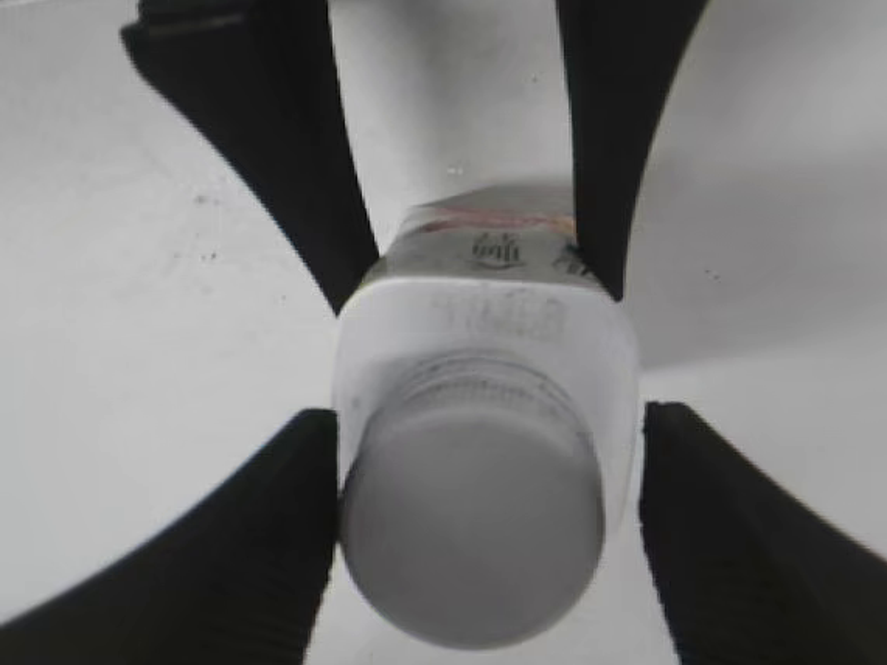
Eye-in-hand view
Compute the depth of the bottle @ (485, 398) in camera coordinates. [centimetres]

10.8

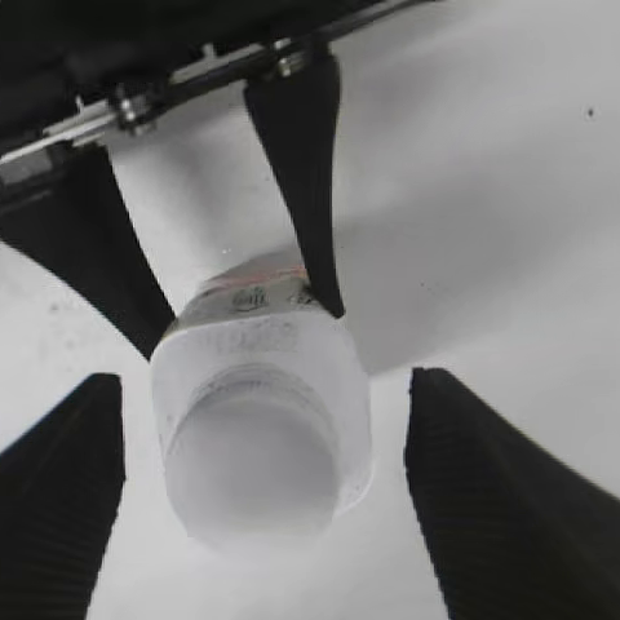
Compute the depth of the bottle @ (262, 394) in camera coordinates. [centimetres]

13.7

